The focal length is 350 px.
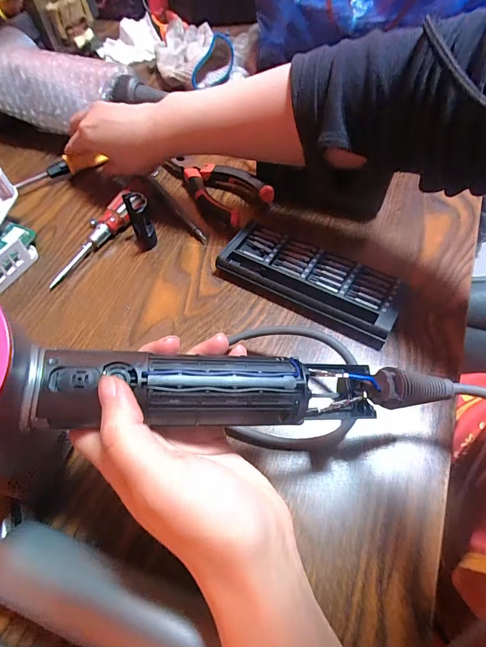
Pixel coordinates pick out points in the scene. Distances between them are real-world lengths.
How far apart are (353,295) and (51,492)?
0.256 metres

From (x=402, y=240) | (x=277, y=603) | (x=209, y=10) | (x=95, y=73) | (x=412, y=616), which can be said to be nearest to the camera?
(x=277, y=603)

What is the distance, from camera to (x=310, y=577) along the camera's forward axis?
0.185 m

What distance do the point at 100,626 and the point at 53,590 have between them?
0.100ft

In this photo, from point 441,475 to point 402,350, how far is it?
9.2 cm

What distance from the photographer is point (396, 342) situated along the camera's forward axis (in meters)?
0.271

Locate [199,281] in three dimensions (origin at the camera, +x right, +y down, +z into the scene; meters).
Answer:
(-0.040, -0.036, 0.319)

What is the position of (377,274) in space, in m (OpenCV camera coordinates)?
(0.112, -0.039, 0.301)

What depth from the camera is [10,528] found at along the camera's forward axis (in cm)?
17.3

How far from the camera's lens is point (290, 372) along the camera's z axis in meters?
0.166

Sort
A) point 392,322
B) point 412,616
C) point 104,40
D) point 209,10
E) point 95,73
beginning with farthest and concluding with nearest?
point 209,10, point 104,40, point 95,73, point 392,322, point 412,616

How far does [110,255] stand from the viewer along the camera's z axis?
0.339m

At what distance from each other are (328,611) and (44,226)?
0.398 meters

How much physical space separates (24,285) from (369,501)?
328 millimetres

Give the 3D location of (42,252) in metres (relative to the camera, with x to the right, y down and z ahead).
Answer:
(-0.193, -0.066, 0.339)

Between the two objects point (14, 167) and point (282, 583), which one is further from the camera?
point (14, 167)

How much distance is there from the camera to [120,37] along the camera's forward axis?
0.608 metres

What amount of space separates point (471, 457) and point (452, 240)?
202mm

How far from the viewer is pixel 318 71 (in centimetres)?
25.1

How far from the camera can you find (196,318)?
0.965 feet

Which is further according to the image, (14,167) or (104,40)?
(104,40)

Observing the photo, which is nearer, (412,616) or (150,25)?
(412,616)

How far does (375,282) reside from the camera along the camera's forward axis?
0.972 ft
